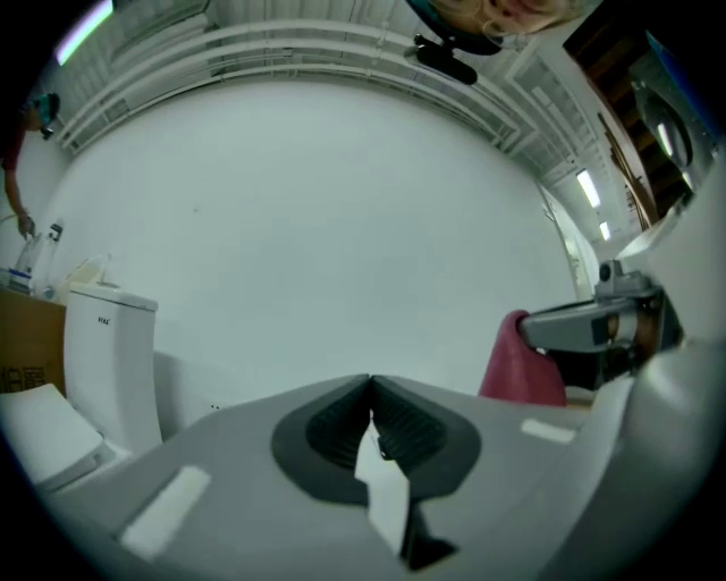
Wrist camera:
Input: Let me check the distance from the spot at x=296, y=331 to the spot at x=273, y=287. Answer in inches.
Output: 5.4 inches
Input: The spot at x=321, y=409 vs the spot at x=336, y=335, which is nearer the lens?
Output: The spot at x=321, y=409
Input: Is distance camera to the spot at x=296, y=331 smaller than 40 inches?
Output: Yes
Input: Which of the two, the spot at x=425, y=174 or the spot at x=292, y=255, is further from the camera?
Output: The spot at x=425, y=174
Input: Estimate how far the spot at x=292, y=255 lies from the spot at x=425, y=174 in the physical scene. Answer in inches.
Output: 29.5 inches
